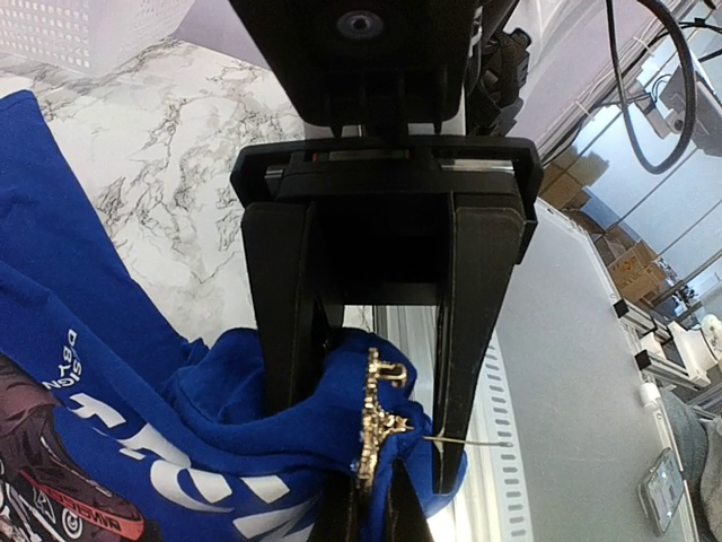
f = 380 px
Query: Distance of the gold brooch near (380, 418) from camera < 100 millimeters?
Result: yes
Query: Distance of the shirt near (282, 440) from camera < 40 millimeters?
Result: no
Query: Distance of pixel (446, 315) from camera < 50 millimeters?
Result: no
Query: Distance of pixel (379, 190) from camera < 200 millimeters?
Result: yes
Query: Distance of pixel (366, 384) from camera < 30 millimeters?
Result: no
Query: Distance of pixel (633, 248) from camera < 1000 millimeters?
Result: no
